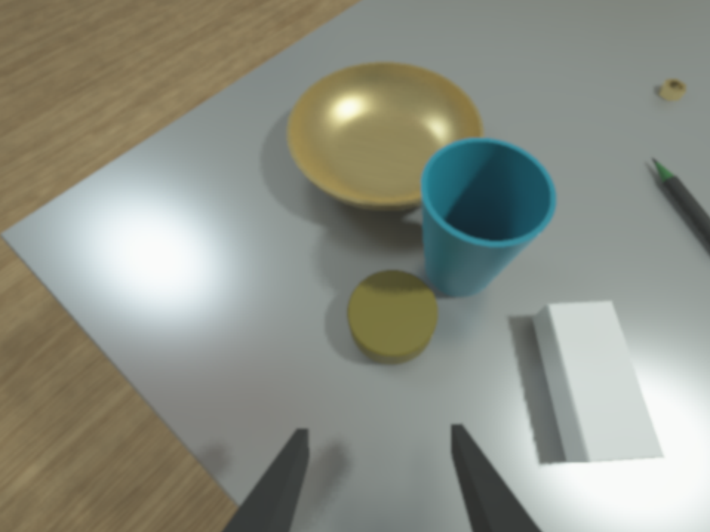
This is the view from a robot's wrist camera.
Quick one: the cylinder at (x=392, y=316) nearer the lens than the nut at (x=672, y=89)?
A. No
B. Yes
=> B
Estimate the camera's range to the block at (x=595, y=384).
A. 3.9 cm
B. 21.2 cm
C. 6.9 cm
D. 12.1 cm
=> B
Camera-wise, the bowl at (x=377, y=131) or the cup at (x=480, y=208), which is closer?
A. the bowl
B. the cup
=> B
